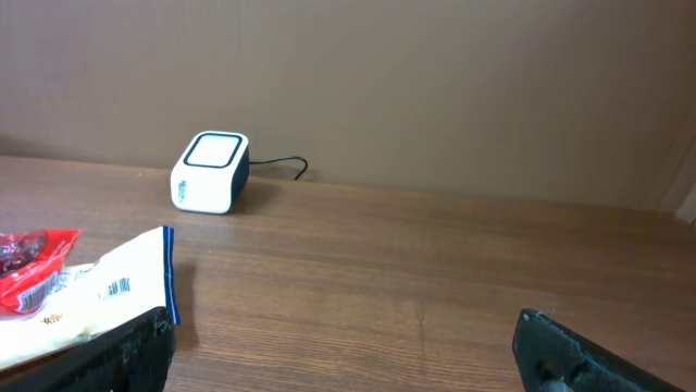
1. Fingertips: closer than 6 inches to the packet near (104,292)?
No.
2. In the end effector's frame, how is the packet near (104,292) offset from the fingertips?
7.8 inches to the left, 4.8 inches down, 6.1 inches forward.
